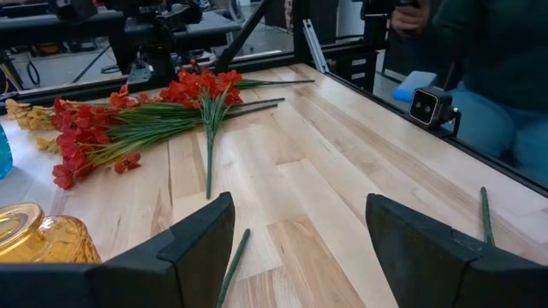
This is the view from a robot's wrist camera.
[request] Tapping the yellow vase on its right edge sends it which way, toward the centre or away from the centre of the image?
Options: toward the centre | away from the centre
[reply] away from the centre
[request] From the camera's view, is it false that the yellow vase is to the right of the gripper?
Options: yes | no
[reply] yes
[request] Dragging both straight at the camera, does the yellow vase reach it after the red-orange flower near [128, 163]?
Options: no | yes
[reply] no
